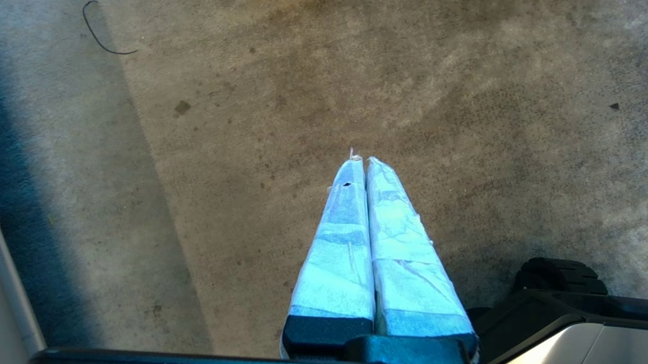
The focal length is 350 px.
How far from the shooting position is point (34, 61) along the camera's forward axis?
54.4 cm

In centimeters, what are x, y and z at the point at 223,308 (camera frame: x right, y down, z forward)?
(-16.4, 20.8, 57.1)

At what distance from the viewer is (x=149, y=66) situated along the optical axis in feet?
1.771

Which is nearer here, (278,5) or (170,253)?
(278,5)

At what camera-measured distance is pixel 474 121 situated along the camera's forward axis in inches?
21.18

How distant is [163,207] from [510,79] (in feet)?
1.895

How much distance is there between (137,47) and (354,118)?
349 millimetres

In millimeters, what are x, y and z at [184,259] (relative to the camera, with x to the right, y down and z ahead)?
(-226, 126, 565)

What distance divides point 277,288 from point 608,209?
21.59 inches

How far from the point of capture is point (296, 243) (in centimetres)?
56.0

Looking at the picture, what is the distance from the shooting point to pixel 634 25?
20.54 inches

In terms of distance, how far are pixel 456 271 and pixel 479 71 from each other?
316mm

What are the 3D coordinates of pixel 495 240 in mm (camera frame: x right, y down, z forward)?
(276, 95, 554)

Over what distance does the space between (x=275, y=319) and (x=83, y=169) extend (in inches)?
15.28

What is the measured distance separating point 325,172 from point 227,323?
0.979 ft

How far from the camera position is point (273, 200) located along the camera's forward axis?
21.79 inches

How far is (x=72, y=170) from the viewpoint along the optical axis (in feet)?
1.828

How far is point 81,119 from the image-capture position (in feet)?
1.803

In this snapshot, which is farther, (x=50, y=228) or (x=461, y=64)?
(x=50, y=228)

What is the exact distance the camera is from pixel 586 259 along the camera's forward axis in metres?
0.554
